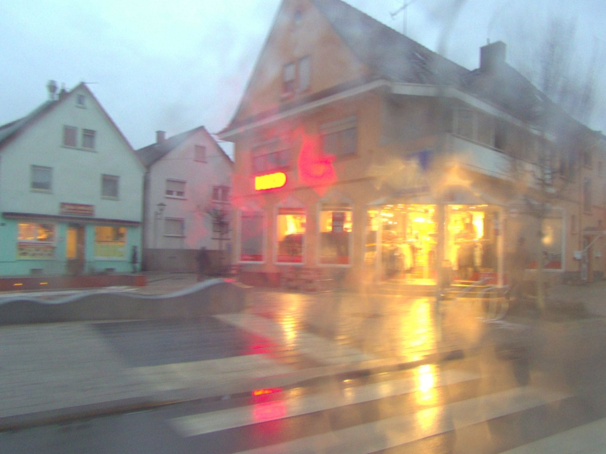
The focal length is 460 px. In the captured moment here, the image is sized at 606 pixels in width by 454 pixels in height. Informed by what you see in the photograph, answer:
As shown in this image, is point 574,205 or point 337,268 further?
point 574,205

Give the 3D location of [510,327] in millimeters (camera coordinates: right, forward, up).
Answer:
(3925, 9120, -1856)

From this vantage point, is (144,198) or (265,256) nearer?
(265,256)

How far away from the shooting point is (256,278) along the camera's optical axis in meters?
18.7

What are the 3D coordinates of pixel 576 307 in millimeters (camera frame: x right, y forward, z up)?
(6007, 10712, -1719)

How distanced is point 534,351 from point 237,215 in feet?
45.1

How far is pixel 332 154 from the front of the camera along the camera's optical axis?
61.5ft

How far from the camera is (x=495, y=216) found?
51.7 ft

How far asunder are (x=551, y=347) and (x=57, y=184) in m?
25.1

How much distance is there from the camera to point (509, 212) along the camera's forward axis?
17.9m

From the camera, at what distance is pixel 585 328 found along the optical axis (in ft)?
31.4

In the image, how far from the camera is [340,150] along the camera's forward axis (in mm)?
22355

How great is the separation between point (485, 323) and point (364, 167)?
897 centimetres

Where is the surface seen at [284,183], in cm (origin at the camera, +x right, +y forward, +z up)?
(-85, 2047, 186)

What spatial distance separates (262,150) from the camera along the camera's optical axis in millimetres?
21743

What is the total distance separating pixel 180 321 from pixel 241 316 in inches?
48.3

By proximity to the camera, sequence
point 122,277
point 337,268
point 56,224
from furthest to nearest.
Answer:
point 56,224
point 122,277
point 337,268

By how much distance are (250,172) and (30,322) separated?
14975mm

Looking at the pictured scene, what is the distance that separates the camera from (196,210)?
32.2 m

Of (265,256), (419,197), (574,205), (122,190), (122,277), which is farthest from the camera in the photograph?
(122,190)

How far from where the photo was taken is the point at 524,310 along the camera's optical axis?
10.5 meters

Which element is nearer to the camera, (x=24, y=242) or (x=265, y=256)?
(x=265, y=256)

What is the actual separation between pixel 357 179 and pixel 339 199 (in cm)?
106
